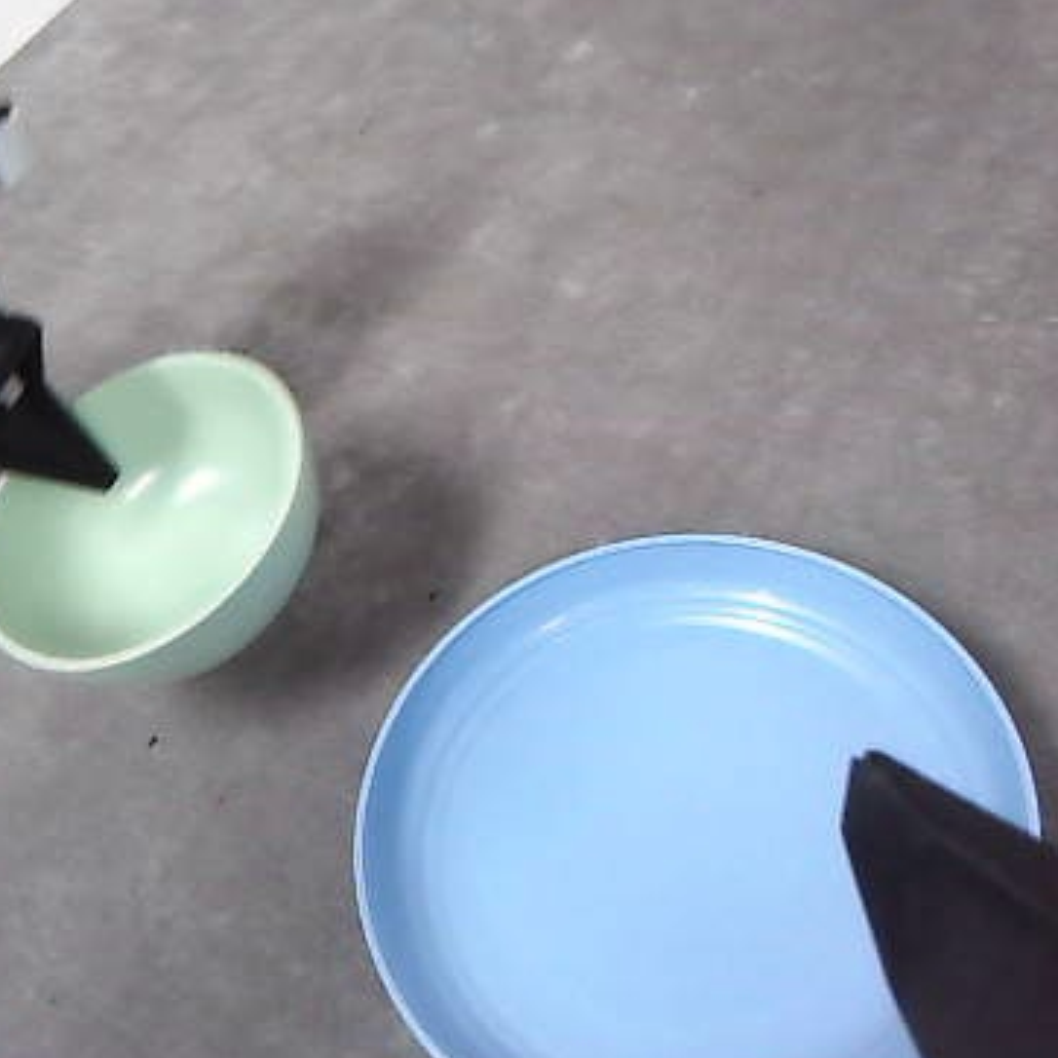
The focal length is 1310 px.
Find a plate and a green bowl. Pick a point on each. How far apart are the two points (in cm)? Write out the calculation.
Plate: at (606, 887), depth ≈ 40.6 cm
Green bowl: at (144, 580), depth ≈ 52.0 cm
Offset across the image ≈ 18.2 cm
Depth offset = 52.0 − 40.6 = 11.4 cm
Straight-line distance = √(offset across the image² + depth offset²) = √(18.2² + 11.4²) = 21.5 cm
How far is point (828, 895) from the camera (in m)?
0.385
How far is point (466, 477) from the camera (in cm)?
53.5
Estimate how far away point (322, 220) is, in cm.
67.8
